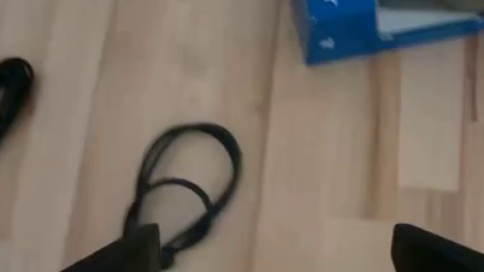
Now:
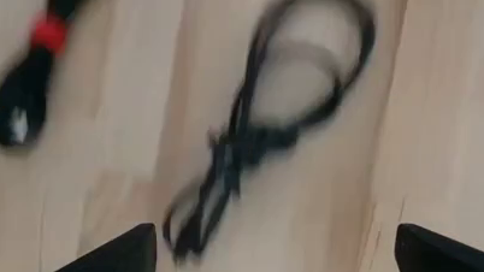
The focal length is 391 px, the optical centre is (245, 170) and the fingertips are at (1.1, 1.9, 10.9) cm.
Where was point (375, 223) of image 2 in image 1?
out of view
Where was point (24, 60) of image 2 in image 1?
out of view
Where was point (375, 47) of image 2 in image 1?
[243, 175]
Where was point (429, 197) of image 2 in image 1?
out of view
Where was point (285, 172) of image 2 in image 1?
out of view
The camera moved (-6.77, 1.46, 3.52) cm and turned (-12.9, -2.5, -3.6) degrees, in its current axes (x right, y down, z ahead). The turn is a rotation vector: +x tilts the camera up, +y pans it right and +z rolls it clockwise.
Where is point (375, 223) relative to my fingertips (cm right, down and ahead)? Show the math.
In image 1: out of view, so can't triangulate
Depth by eye ≈ 24.5 cm
Right of the camera = (x - centre x) · depth / focal length = (375 - 245) · 24.5 / 391 = 8.1 cm
Down from the camera = (y - centre y) · depth / focal length = (223 - 170) · 24.5 / 391 = 3.3 cm
From the fingertips = (right, down, depth) - fingertips = (8.1, 3.3, 24.5) - (1.1, 1.9, 10.9) = (7.0, 1.4, 13.6) cm
Between the fingers? no
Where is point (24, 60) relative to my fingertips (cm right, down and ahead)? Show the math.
In image 1: out of view, so can't triangulate
Depth by eye ≈ 26.5 cm
Right of the camera = (x - centre x) · depth / focal length = (24 - 245) · 26.5 / 391 = -15.0 cm
Down from the camera = (y - centre y) · depth / focal length = (60 - 170) · 26.5 / 391 = -7.5 cm
From the fingertips = (right, down, depth) - fingertips = (-15.0, -7.5, 26.5) - (1.1, 1.9, 10.9) = (-16.1, -9.4, 15.6) cm
Between the fingers? no
